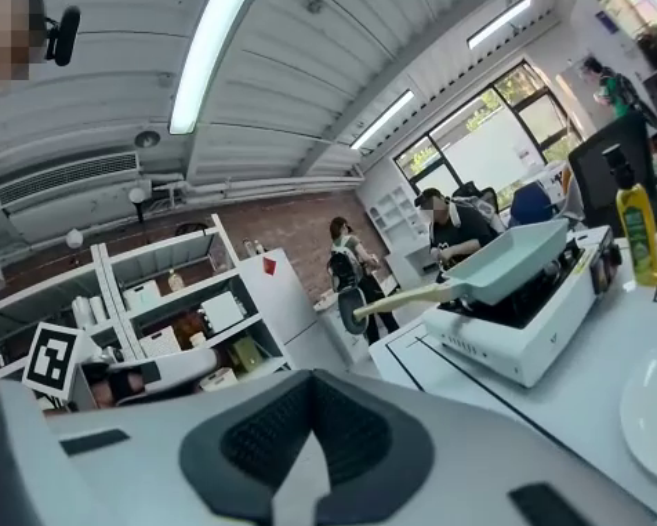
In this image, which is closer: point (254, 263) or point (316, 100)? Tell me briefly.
Looks like point (254, 263).
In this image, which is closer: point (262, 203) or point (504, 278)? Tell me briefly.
Looks like point (504, 278).
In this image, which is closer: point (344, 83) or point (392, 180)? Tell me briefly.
Looks like point (344, 83).
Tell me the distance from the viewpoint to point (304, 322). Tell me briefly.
About 1.88 meters.
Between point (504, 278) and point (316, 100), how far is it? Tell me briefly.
Roughly 2.81 meters in a straight line.
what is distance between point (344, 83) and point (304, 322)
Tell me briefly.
2.79 meters
